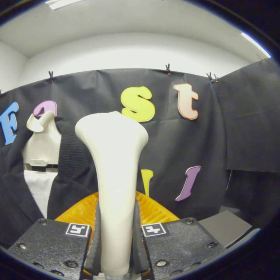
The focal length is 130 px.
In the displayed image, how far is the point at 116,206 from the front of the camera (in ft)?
0.306

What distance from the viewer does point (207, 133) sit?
0.784 metres

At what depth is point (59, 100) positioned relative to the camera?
0.622m

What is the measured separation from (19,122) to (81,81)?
0.531 metres

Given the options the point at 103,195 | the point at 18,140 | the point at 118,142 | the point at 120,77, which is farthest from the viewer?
the point at 120,77

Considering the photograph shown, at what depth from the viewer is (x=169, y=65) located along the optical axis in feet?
2.437

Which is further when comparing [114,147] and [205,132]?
[205,132]

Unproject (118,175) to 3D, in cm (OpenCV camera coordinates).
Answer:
(-1.8, 3.7, 10.9)

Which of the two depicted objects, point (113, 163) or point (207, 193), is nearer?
point (113, 163)

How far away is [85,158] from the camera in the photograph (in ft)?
0.694

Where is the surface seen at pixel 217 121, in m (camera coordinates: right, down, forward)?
(0.590, -0.157, 0.800)

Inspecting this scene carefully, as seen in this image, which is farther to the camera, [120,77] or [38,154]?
[120,77]

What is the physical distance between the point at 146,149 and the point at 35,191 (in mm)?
592

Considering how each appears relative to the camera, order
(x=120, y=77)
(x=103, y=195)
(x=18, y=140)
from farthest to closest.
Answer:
(x=120, y=77)
(x=18, y=140)
(x=103, y=195)

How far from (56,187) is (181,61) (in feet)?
3.746

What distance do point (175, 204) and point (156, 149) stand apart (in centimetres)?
49.1

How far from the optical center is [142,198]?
0.115 meters

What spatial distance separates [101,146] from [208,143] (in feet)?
2.821

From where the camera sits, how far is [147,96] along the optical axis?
2.327ft

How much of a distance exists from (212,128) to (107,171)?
0.899 meters

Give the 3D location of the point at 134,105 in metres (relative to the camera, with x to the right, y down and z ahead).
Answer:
(-0.025, -0.229, 0.695)

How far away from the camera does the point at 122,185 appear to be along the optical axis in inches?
4.16

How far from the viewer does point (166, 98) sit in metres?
0.736
